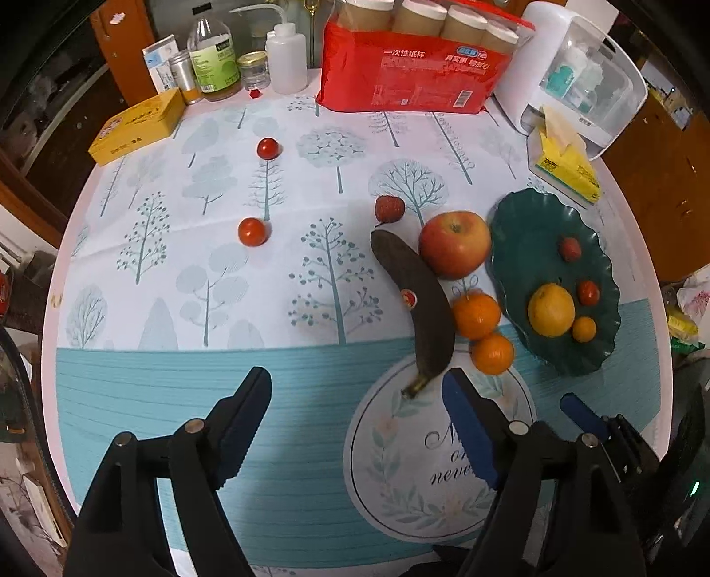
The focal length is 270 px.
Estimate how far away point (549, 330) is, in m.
0.224
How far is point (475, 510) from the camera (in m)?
0.196
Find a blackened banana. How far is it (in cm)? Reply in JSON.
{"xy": [422, 293], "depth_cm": 22.5}
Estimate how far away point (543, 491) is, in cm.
20.0
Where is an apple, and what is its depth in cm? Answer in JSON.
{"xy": [455, 241], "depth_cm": 21.5}
